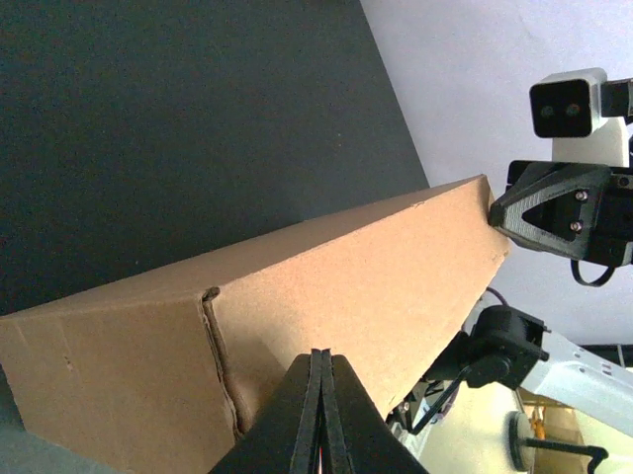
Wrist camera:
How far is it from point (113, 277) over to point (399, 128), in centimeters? 50.4 centimeters
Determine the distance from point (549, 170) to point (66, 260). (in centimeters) 32.2 centimeters
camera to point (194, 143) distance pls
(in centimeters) 30.9 centimeters
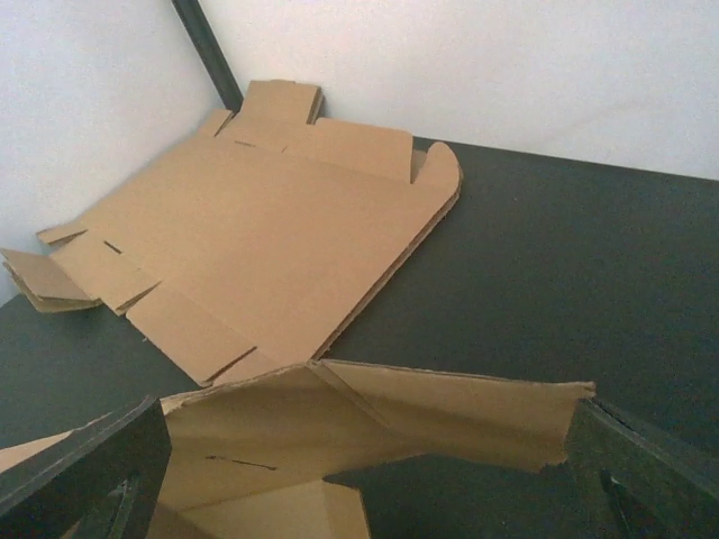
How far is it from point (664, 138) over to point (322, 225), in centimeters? 35.8 centimeters
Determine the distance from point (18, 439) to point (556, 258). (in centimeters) 53.0 centimeters
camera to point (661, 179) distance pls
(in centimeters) 42.2 centimeters
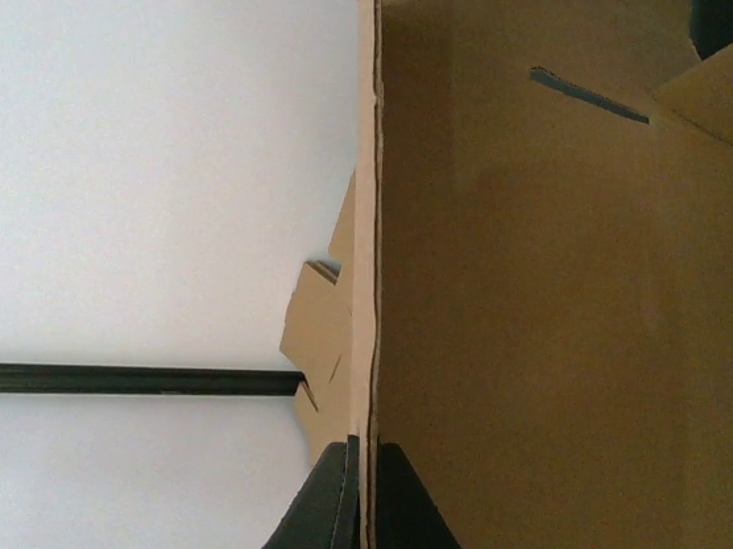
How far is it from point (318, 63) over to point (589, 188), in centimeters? 43.8 centimeters
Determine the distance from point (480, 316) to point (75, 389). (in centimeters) 73.2 centimeters
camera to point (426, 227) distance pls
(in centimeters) 14.1 centimeters
